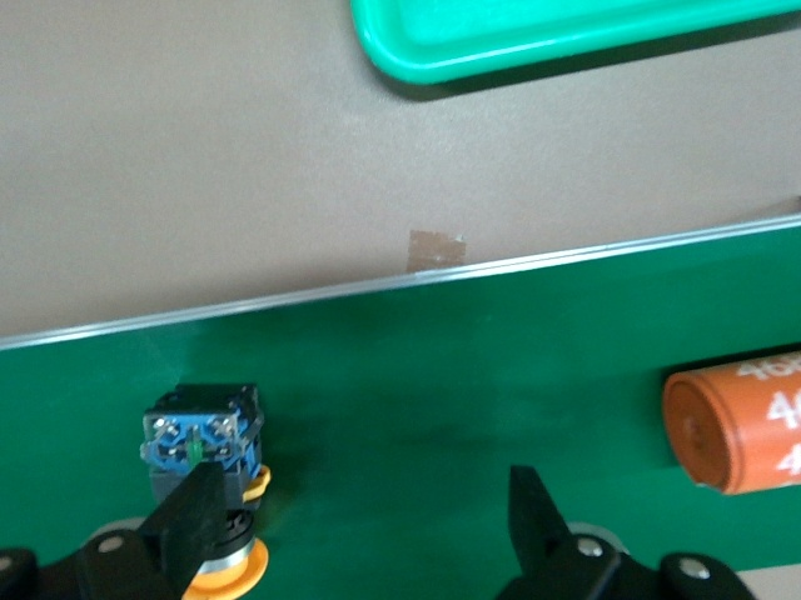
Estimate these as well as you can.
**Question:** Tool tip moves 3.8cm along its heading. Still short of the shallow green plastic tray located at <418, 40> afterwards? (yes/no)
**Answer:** Yes

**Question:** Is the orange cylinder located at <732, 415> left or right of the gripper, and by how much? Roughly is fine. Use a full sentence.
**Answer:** The lateral shift required before the jaws line up with the orange cylinder located at <732, 415> is 12cm right.

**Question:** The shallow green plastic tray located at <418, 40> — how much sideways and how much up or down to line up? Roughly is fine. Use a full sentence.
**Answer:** Depth aside, aligning with the shallow green plastic tray located at <418, 40> needs a move of 2cm right and 18cm up.

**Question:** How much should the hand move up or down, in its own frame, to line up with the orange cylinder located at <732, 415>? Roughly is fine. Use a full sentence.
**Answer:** Looking through the wrist camera, the vertical separation between the gripper's forward line and the orange cylinder located at <732, 415> is 2cm up.

